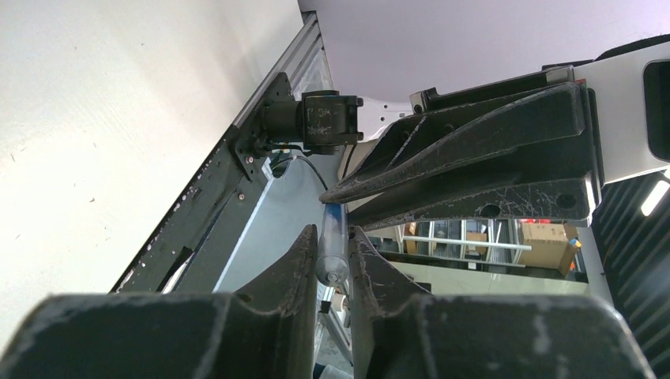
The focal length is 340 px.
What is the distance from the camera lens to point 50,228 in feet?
0.838

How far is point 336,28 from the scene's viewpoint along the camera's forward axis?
0.715m

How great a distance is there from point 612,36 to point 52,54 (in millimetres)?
807

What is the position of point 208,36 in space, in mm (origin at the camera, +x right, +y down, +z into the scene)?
(-155, -187, 409)

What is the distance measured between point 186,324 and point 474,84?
80.5 centimetres

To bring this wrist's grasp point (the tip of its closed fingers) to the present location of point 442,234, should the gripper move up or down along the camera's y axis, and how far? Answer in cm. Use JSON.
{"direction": "down", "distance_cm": 49.5}

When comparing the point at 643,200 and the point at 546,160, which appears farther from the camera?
the point at 643,200

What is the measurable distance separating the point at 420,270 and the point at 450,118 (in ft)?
13.309

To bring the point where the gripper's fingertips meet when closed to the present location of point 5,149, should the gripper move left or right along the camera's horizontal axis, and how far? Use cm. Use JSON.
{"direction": "left", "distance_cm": 22.2}

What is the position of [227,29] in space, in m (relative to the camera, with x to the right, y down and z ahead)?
(-0.143, -0.212, 0.442)

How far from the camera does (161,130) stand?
350mm

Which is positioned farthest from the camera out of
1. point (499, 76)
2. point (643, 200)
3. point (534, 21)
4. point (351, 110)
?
point (643, 200)

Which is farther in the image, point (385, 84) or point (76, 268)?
point (385, 84)

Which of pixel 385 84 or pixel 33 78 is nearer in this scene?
pixel 33 78

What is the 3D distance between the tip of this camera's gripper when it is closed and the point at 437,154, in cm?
6.3

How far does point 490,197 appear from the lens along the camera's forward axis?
0.541 ft

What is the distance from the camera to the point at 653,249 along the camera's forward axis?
304.2 cm

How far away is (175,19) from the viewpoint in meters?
0.357

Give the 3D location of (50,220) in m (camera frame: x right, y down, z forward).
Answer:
(-0.217, 0.022, 0.254)

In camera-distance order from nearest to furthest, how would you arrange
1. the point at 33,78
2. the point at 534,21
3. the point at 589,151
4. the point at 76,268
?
the point at 589,151, the point at 33,78, the point at 76,268, the point at 534,21

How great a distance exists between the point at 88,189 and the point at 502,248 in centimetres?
410.5

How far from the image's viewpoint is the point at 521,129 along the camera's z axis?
151 mm

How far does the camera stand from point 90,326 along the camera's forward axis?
0.104 ft

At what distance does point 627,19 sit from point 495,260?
3.710m

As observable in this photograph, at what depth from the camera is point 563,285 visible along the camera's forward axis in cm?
365.0

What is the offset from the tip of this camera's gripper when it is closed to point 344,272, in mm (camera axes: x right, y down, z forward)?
(4, 11, -31)

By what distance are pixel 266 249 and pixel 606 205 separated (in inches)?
173.45
